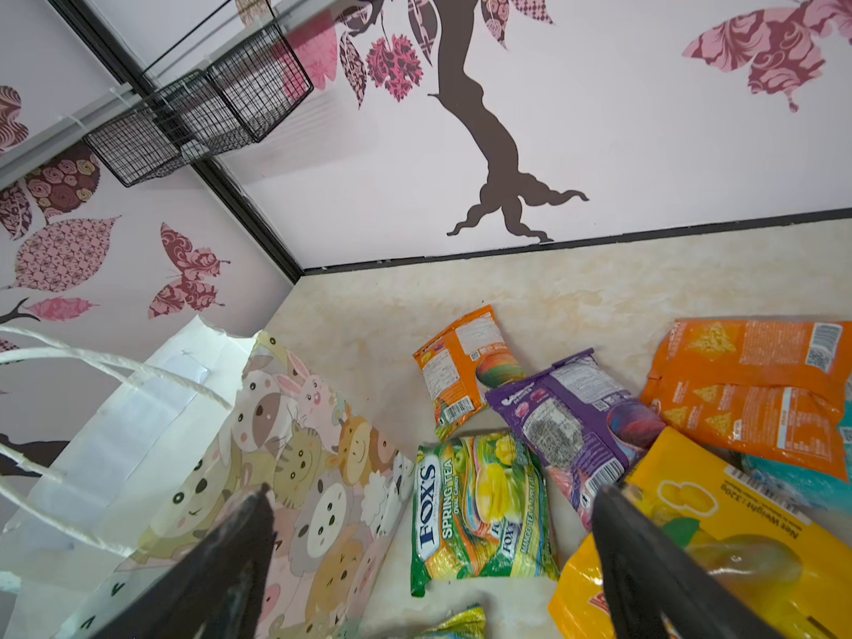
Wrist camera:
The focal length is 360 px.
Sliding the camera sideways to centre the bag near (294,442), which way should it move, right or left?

left

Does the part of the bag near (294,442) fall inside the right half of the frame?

no

